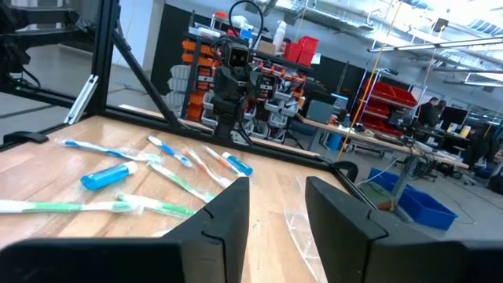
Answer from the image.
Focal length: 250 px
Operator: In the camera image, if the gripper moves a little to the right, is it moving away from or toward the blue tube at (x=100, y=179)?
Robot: away from
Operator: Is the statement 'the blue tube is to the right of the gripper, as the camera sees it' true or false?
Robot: false
